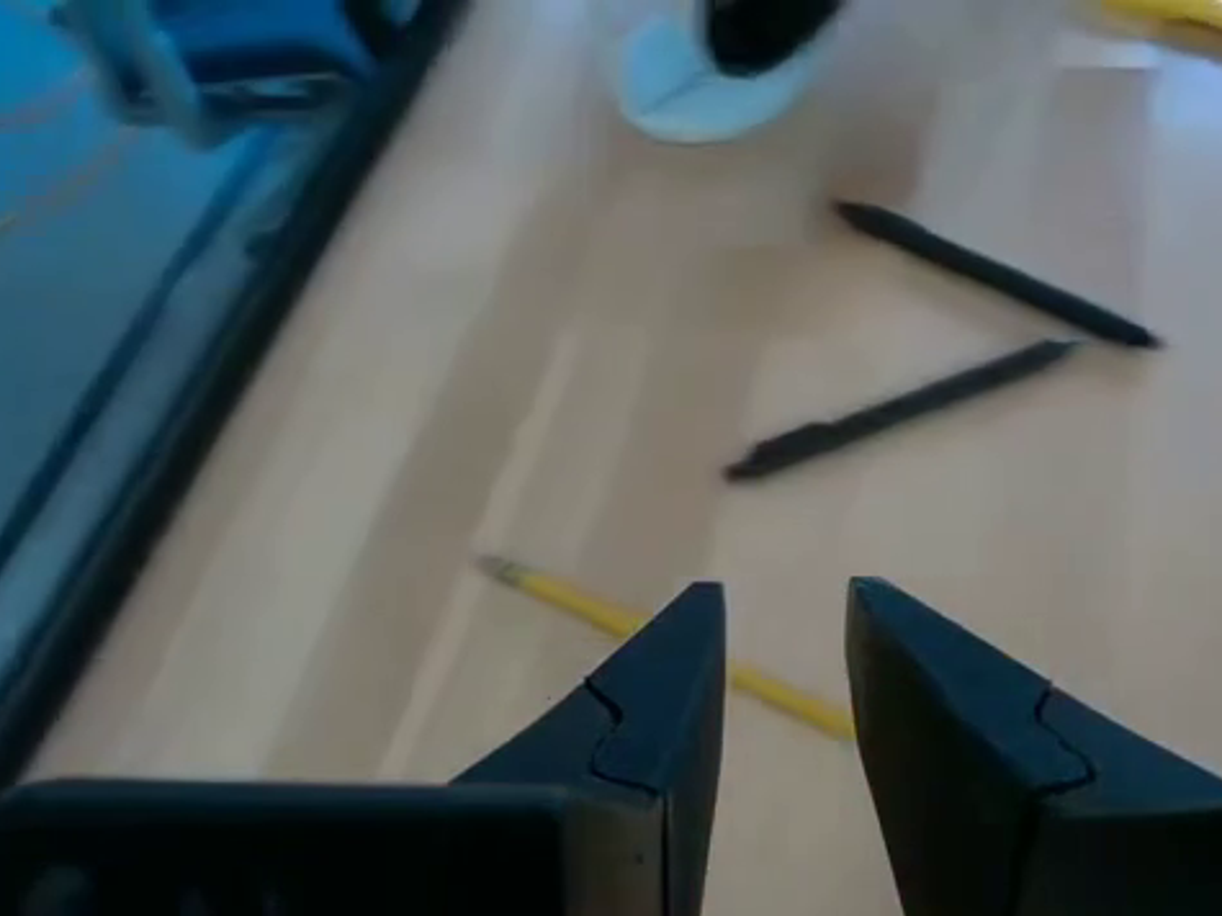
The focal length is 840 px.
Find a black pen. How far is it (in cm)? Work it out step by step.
Position in the image: (888, 227)
Endpoints: (837, 204), (1154, 346)
Apparent size = sqrt((1154 - 837)^2 + (346 - 204)^2) = 347 px
Physical size ≈ 14.5 cm
Depth = focal length * physical size / apparent size = 840 * 14.5 / 347 = 35.1 cm
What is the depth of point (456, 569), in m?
0.332
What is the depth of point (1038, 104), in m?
0.388
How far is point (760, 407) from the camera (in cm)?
34.1
